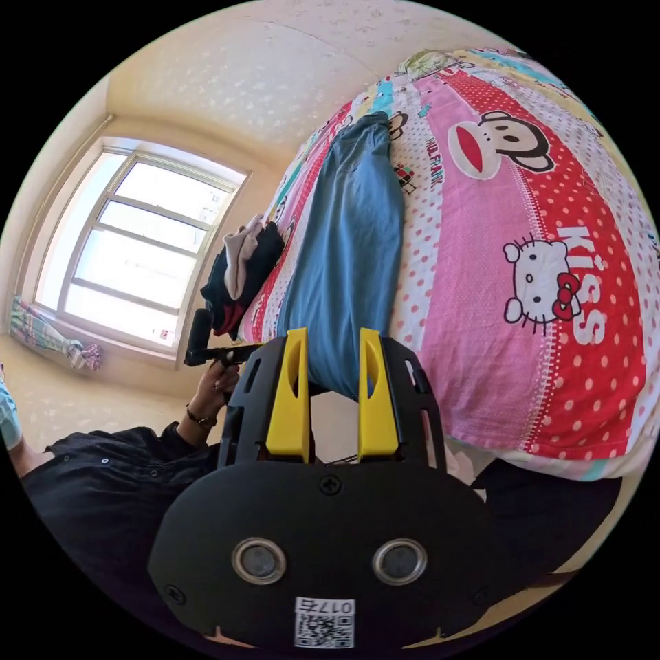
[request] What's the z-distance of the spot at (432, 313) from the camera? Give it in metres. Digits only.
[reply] 0.176
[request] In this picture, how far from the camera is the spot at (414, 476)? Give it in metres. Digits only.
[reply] 0.045
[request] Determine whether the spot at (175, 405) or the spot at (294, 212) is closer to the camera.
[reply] spot at (294, 212)
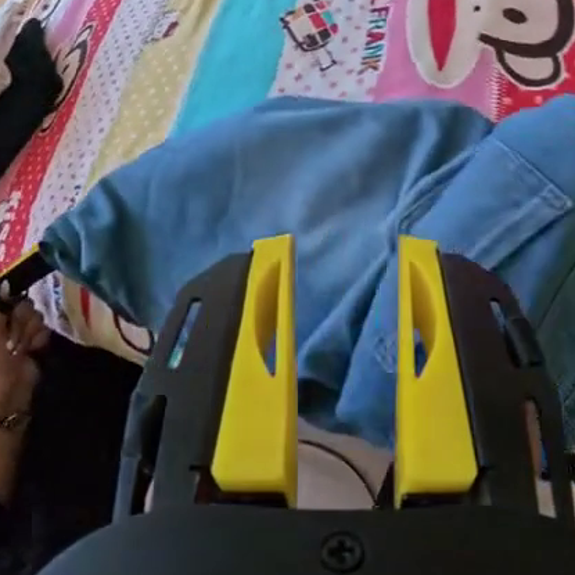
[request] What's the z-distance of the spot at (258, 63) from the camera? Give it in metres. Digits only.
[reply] 0.380
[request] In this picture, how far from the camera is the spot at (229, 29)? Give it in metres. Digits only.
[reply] 0.405
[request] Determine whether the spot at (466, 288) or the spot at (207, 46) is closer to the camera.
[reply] spot at (466, 288)
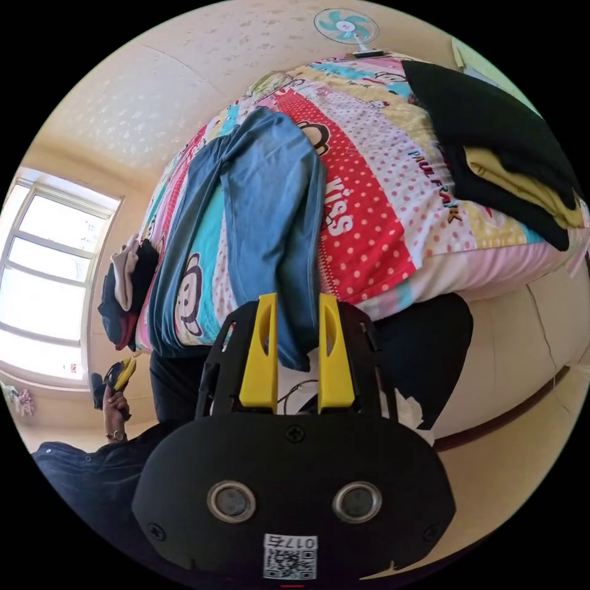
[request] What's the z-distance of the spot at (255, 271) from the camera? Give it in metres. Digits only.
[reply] 0.264
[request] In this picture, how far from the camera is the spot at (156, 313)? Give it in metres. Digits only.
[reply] 0.421
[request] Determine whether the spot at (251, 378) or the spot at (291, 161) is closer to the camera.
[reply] spot at (251, 378)
